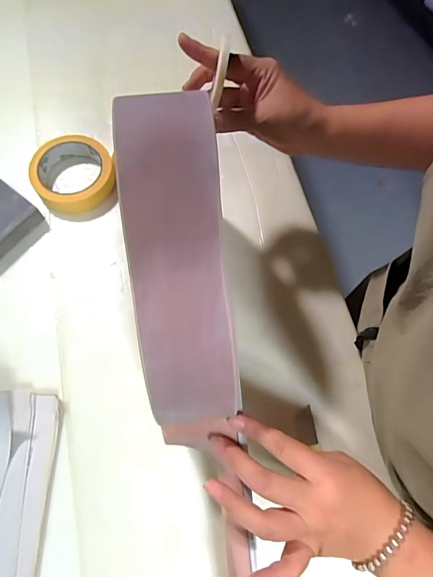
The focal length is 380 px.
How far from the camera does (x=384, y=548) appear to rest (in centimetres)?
26.6

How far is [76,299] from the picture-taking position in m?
0.448

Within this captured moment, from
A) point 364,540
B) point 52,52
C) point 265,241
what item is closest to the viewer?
point 364,540

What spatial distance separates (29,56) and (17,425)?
536 mm

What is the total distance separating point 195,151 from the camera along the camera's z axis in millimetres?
270

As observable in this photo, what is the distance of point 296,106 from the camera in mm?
329

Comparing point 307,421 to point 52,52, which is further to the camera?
point 52,52

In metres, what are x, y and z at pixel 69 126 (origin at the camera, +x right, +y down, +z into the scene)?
(-0.207, -0.227, 0.532)

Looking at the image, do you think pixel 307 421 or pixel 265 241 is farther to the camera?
pixel 265 241

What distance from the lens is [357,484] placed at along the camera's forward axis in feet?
0.894

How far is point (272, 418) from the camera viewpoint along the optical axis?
393mm

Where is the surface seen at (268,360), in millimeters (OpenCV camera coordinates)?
(57, 79, 417)

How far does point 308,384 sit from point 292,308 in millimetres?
87

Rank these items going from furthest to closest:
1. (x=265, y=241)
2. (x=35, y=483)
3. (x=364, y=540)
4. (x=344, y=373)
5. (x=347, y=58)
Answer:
1. (x=347, y=58)
2. (x=265, y=241)
3. (x=344, y=373)
4. (x=35, y=483)
5. (x=364, y=540)

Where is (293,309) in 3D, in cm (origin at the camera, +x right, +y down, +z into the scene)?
(8.9, 2.5, 44.0)

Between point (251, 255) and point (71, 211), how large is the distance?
232 millimetres

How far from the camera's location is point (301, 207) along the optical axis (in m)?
0.484

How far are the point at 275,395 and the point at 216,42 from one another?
0.590 m

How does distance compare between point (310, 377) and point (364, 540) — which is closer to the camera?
point (364, 540)

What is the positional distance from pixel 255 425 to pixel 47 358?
0.252m

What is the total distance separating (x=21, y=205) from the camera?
1.477 feet

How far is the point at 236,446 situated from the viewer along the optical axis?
0.288m

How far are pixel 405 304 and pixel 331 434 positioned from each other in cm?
19.8
